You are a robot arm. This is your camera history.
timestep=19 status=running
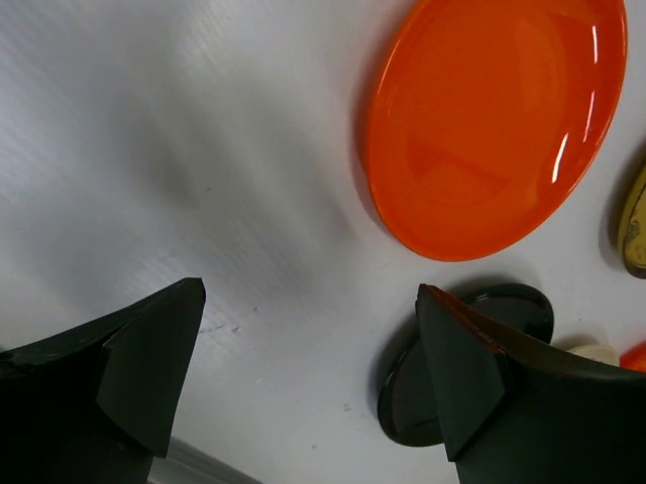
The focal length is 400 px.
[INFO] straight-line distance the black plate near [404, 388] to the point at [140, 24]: 253 mm
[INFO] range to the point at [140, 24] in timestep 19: 135 mm
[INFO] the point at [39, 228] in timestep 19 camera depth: 154 mm
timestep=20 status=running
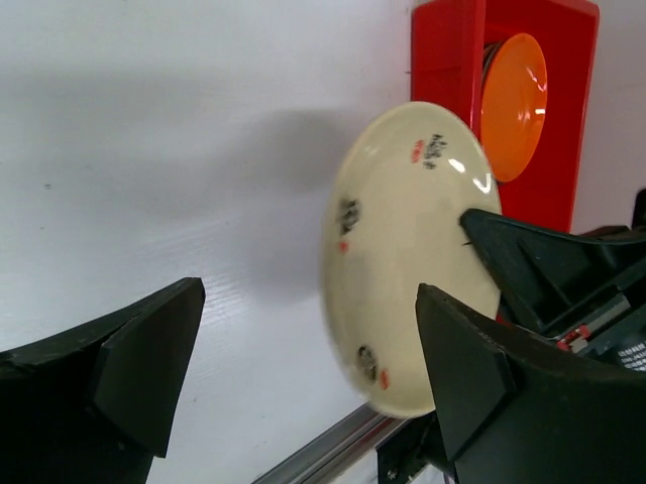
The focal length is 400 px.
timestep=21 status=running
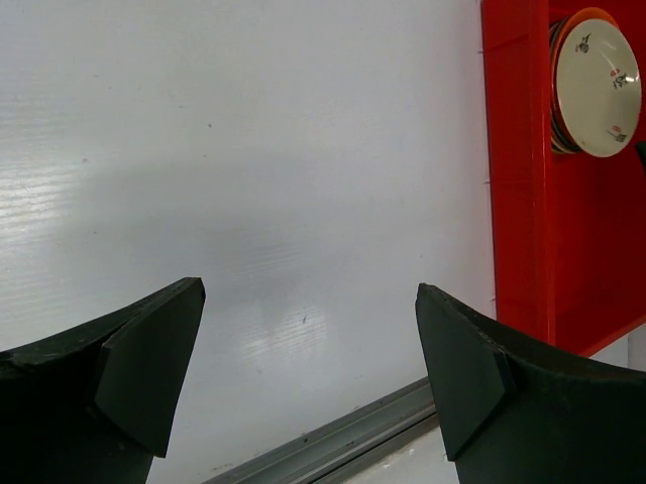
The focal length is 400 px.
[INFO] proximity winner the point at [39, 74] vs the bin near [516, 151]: The point at [39, 74]
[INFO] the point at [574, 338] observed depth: 473 mm
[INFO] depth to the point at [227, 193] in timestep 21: 307 mm
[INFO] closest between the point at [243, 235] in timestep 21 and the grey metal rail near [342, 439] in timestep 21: The point at [243, 235] in timestep 21
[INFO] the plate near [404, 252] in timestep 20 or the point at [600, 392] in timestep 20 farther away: The plate near [404, 252] in timestep 20
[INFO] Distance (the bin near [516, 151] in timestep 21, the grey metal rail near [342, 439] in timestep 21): 344 mm
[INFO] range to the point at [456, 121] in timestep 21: 425 mm
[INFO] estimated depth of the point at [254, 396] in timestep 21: 335 mm
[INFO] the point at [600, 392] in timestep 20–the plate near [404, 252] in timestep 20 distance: 159 mm
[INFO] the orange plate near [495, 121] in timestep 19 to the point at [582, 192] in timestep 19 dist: 106 mm
